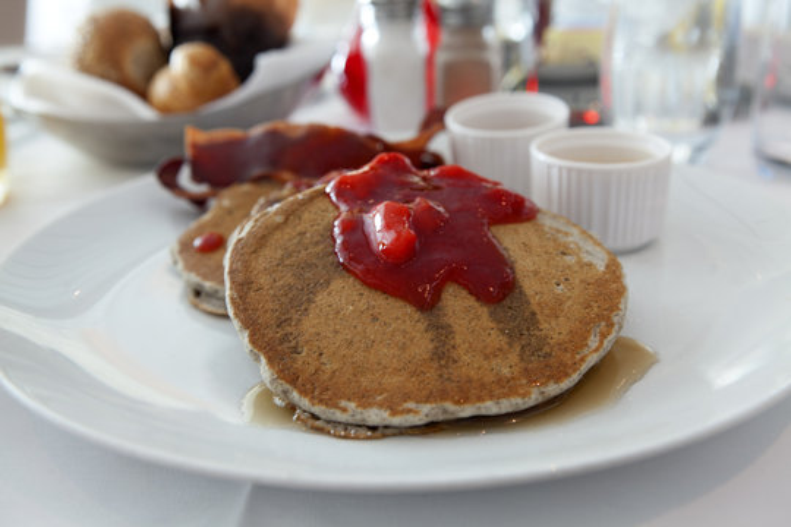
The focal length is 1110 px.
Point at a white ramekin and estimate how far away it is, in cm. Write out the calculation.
Position in the image: (604, 182)
Edge pixels: (530, 152), (665, 207)
Size in pixels = √((665 − 530)² + (207 − 152)²) = 146 px
Real size ≈ 5.9 cm
Depth = focal length × real size / size in pixels = 1110 × 5.9 / 146 = 44.9 cm
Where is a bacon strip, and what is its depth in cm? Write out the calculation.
Position in the image: (280, 154)
Edge pixels: (157, 169), (441, 128)
Size in pixels = √((441 − 157)² + (169 − 128)²) = 287 px
Real size ≈ 12.9 cm
Depth = focal length × real size / size in pixels = 1110 × 12.9 / 287 = 49.9 cm
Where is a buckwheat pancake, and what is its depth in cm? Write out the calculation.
Position in the image: (407, 341)
Edge pixels: (229, 312), (618, 330)
Size in pixels = √((618 − 229)² + (330 − 312)²) = 389 px
Real size ≈ 13.0 cm
Depth = focal length × real size / size in pixels = 1110 × 13.0 / 389 = 37.1 cm
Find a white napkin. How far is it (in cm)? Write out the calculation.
Position in the image: (125, 104)
Edge pixels: (13, 101), (324, 66)
Size in pixels = √((324 − 13)² + (101 − 66)²) = 313 px
Real size ≈ 16.3 cm
Depth = focal length × real size / size in pixels = 1110 × 16.3 / 313 = 57.8 cm
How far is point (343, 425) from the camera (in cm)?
35.2
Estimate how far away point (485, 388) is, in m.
0.353
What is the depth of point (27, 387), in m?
0.356
